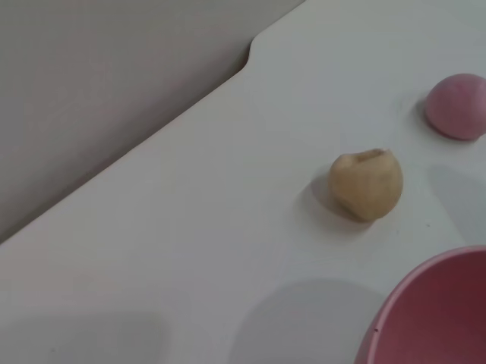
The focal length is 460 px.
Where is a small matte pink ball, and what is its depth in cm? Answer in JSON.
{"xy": [457, 105], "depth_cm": 42.1}
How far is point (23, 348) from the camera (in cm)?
29.4
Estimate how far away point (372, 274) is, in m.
0.349
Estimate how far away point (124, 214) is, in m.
0.360
